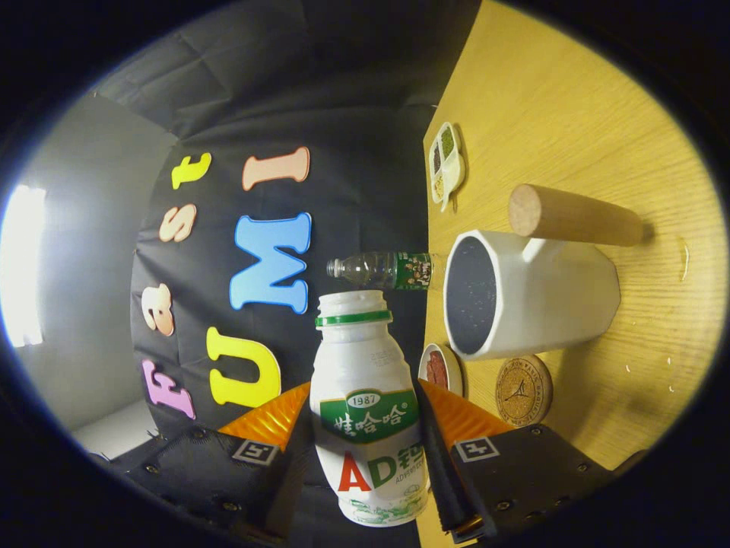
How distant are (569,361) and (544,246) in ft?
0.382

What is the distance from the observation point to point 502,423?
7.5 centimetres

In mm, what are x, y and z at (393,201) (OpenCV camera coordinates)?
(86, -256, 733)

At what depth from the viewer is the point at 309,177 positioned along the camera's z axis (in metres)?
0.764

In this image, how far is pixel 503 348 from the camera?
91 millimetres

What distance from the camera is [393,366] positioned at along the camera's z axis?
0.348ft

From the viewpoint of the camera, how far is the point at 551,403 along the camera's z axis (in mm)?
123

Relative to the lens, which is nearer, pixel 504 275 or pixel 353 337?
pixel 504 275

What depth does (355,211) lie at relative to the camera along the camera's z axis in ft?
2.422

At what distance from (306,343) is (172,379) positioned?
26.06 inches

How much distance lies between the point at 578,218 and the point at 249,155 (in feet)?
3.401

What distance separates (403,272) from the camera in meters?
0.358

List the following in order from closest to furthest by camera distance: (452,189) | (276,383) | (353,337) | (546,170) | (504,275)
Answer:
(504,275), (353,337), (546,170), (452,189), (276,383)

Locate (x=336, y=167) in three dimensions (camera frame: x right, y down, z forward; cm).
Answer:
(-9.7, -40.7, 76.1)

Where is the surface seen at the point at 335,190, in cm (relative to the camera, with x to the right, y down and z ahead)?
(-9.4, -30.5, 75.2)

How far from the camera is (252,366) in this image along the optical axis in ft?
2.261

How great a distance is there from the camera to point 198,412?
668 mm

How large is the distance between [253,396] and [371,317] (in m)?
0.803

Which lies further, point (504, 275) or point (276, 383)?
point (276, 383)

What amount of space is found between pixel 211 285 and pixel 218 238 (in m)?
0.186

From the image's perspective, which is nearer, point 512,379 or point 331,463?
point 331,463

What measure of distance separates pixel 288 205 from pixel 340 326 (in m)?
0.748

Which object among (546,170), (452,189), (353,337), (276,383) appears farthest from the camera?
(276,383)
